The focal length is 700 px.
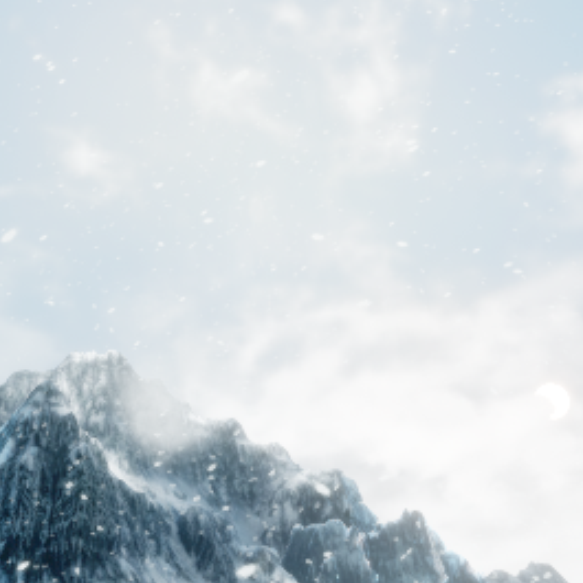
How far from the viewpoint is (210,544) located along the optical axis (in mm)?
32066

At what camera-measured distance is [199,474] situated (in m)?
42.7

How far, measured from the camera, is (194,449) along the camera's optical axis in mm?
44434

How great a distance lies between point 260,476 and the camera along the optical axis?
144 feet

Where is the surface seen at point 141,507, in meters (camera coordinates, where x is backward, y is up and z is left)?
(-31.33, -9.55, 6.30)

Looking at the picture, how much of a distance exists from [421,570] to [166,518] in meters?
12.8

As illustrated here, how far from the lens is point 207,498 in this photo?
40.7 metres

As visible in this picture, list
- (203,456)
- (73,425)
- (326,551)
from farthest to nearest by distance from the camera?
(203,456) > (326,551) > (73,425)

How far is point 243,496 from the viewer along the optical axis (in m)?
42.3

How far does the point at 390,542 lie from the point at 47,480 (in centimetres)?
1739

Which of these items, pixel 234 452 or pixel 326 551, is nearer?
pixel 326 551

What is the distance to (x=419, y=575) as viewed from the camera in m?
34.4

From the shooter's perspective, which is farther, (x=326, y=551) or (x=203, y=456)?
(x=203, y=456)

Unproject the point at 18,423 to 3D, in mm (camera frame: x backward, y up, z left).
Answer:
(-29623, -5521, 10826)

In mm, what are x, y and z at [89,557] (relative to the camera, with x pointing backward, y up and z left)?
(-25633, -9542, 6969)

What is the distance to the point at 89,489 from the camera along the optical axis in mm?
27617

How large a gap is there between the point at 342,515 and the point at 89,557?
16510 mm

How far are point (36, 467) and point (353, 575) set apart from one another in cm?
1521

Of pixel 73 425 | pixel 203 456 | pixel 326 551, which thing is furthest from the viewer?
pixel 203 456

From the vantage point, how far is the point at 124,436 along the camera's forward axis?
133ft

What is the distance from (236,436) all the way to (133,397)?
7041 millimetres

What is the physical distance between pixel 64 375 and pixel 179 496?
11.5m
